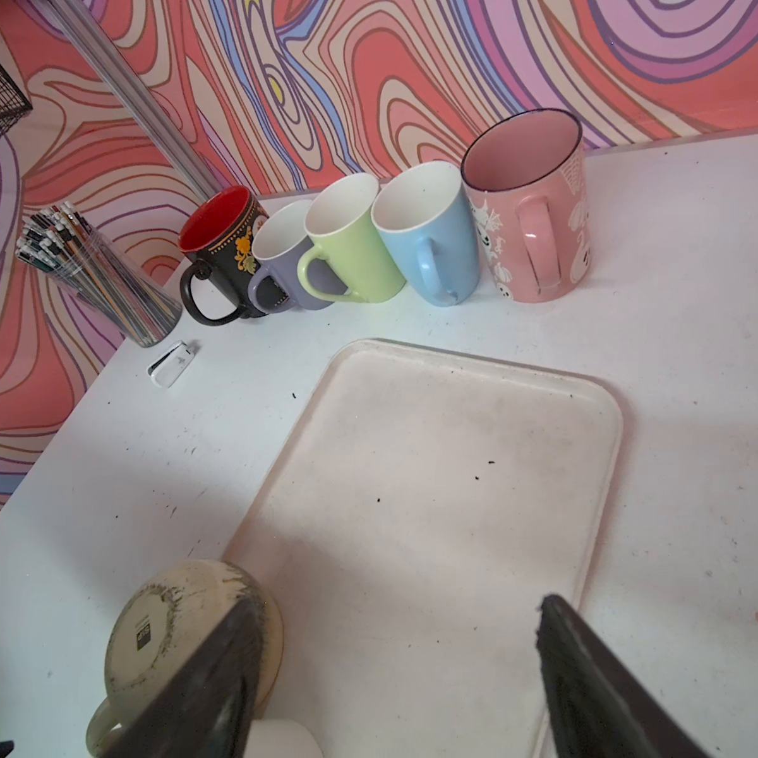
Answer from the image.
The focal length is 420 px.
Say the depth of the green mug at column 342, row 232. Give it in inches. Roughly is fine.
15

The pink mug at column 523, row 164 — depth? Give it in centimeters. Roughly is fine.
35

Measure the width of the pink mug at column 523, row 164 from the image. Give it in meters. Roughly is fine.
0.08

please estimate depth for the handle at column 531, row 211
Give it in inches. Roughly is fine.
11

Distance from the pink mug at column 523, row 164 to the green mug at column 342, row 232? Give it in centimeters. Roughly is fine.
16

